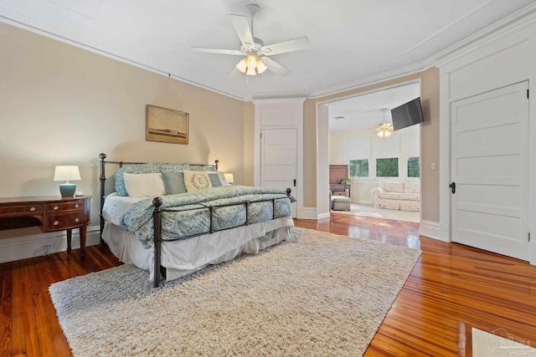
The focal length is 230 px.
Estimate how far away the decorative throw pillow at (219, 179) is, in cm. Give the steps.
Edge pixels: (208, 173), (228, 184)
Actual size ≈ 41.6 cm
Apparent size = √((228 − 208)² + (184 − 173)²) = 23 px
Depth = focal length × actual size ÷ apparent size = 230 × 41.6 ÷ 23 = 416.0 cm
